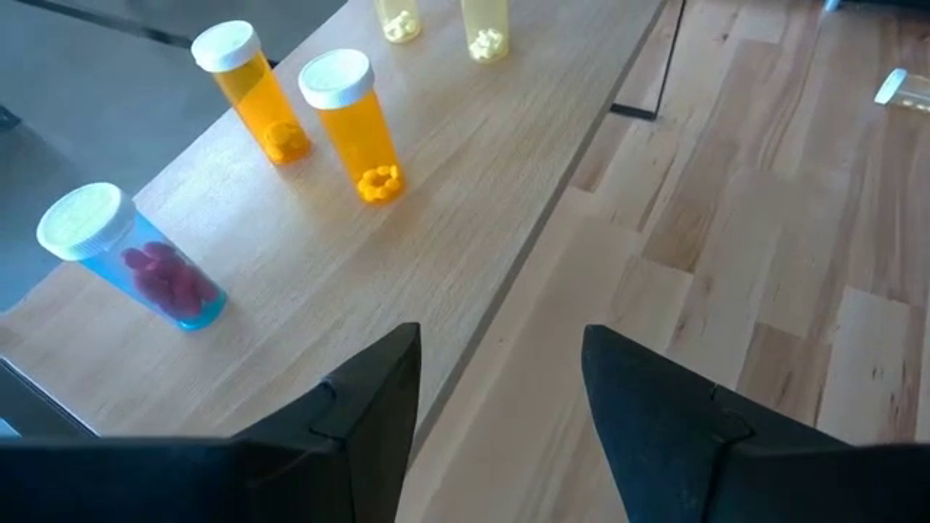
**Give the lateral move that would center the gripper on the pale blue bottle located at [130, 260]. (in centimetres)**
It comes to 12.1 cm to the left.

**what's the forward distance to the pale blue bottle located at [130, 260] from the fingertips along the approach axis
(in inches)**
1.8 in forward.

